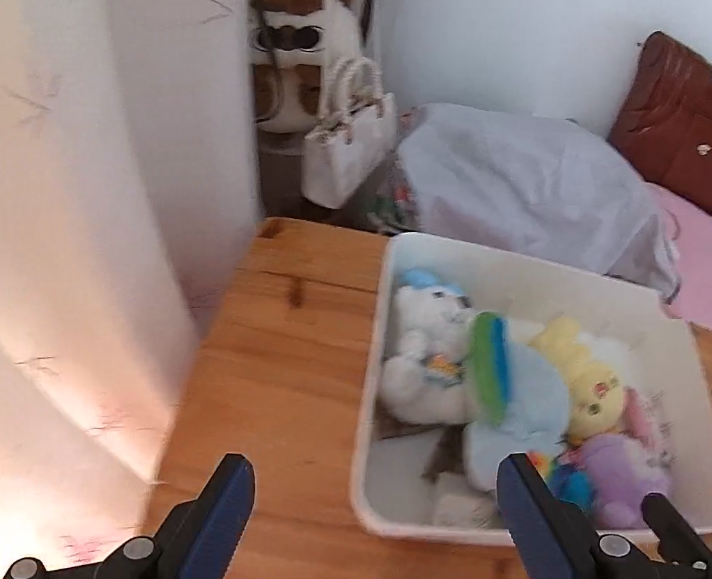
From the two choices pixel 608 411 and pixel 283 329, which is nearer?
pixel 608 411

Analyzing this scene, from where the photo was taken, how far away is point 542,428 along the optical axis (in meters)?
0.232

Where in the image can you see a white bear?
[426,344]

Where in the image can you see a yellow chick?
(586, 384)

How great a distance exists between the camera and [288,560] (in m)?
0.247

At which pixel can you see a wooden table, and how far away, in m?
(272, 373), 0.337 m

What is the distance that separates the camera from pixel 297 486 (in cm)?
28.2

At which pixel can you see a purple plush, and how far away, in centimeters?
(624, 478), 21.3 centimeters

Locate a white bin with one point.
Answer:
(517, 265)

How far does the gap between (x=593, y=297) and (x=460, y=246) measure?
12.7 cm

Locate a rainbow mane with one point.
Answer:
(488, 367)

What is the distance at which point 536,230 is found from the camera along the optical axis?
51.8 centimetres

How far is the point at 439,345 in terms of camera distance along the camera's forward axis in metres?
0.283

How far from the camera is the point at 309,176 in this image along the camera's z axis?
22.68 inches

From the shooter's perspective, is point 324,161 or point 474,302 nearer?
point 474,302

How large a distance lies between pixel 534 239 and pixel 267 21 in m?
0.482

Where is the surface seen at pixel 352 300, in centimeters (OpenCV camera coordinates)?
(-0.3, 1.0, 38.2)

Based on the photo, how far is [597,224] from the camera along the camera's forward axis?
51.6cm

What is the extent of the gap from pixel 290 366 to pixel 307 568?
0.160 m

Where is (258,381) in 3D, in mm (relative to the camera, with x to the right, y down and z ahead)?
(-79, 72, 332)

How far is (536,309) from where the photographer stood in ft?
1.089

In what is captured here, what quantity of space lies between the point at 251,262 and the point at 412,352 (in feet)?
0.657

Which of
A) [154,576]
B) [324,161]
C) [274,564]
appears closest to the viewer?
[154,576]
